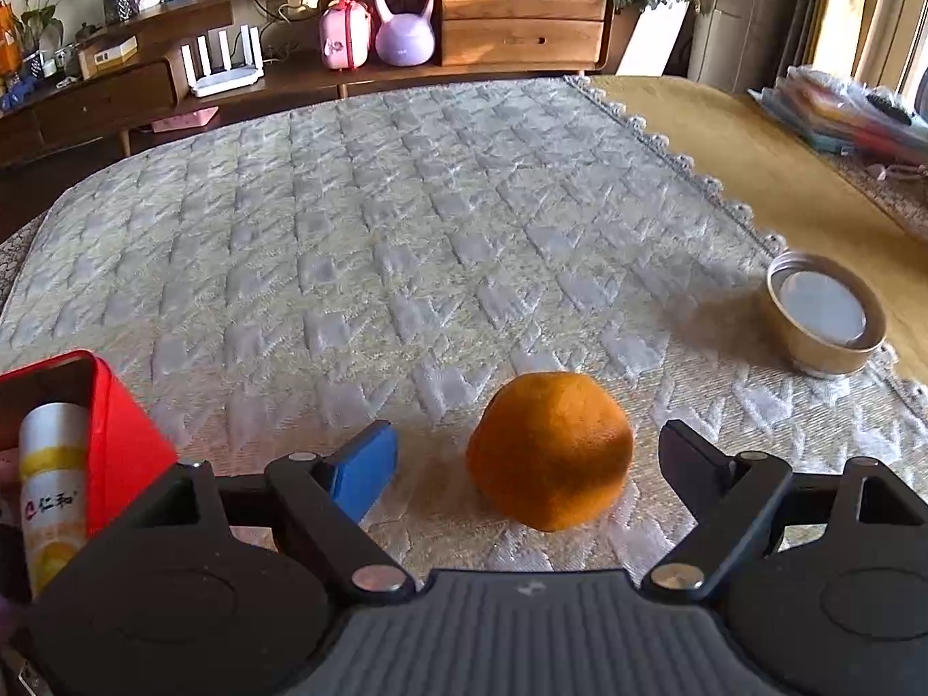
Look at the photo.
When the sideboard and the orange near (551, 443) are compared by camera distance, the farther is the sideboard.
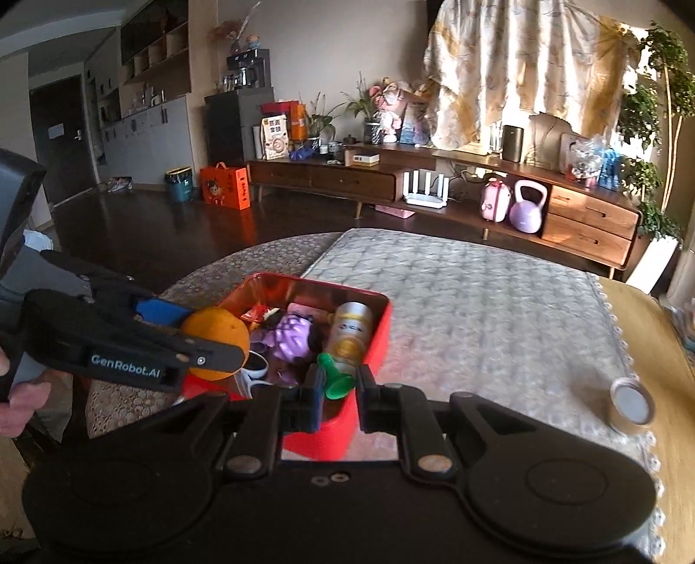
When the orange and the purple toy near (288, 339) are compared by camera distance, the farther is the purple toy.
